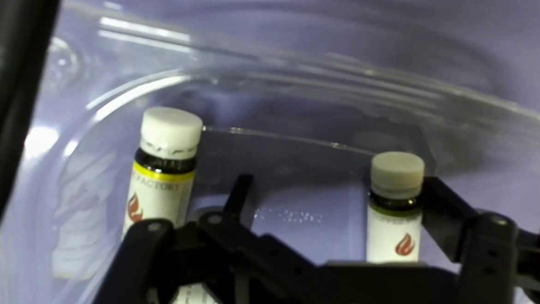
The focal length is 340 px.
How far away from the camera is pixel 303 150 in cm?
15.7

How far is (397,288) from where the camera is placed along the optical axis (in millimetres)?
87

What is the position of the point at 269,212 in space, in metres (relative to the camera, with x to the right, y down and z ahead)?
(0.000, 0.030, 0.167)

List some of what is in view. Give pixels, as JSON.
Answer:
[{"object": "clear container", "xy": [476, 101]}]

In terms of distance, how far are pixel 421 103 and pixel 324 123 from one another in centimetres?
4.7

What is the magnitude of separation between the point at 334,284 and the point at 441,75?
0.118 meters

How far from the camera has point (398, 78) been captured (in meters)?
0.150

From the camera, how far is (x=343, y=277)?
8.5cm

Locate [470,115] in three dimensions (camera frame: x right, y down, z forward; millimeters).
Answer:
(97, -18, 162)

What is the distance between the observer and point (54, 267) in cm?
16.2

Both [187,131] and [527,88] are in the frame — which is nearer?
[187,131]

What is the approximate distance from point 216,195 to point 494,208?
0.152 metres

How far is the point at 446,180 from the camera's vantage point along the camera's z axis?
17.4 cm

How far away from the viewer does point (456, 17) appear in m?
0.143

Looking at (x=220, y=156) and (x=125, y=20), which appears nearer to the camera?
(x=125, y=20)

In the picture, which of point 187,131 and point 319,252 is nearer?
point 187,131

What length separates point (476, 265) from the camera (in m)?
0.086
